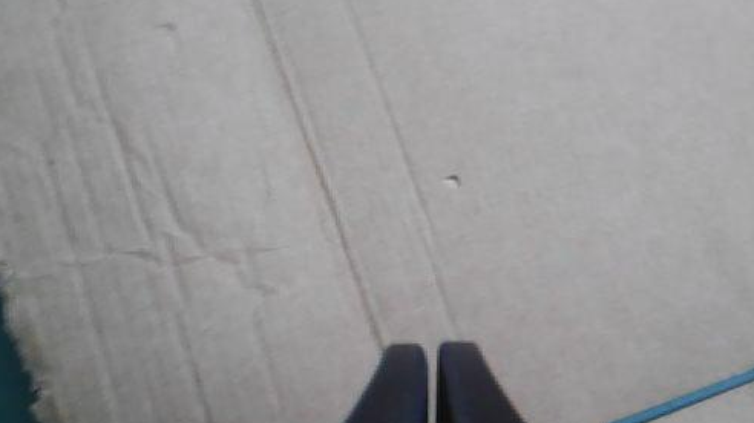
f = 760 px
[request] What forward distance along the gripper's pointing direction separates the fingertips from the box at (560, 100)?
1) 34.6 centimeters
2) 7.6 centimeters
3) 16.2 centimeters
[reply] 3) 16.2 centimeters
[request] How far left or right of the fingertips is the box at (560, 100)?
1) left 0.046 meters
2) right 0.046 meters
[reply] 2) right 0.046 meters
